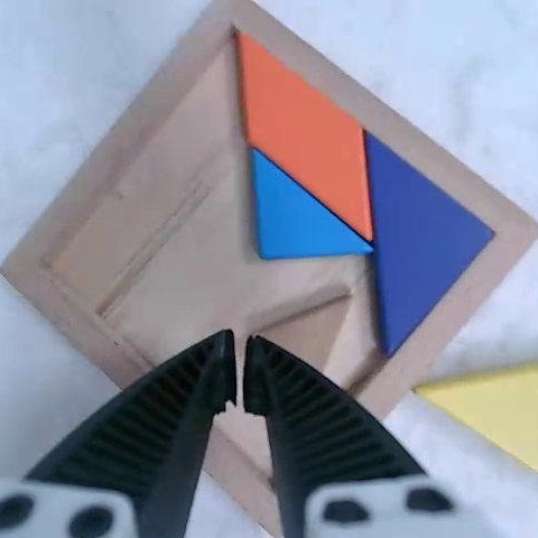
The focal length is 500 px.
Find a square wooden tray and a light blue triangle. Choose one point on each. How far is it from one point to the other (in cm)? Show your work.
Square wooden tray: pixel (120, 146), depth ≈ 16.4 cm
Light blue triangle: pixel (295, 216), depth ≈ 15.6 cm
Gap in the image plane ≈ 6.1 cm
Depth gap = 16.4 - 15.6 = 0.8 cm
Straight-line distance = √(gap in the image plane² + depth gap²) = √(6.1² + 0.8²) = 6.2 cm
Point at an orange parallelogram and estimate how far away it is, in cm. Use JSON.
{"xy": [305, 128], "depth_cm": 15.5}
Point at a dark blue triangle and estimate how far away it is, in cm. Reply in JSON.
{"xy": [417, 241], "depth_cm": 14.9}
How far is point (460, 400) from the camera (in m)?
0.15
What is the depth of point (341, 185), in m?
0.15
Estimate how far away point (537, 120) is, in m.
0.15
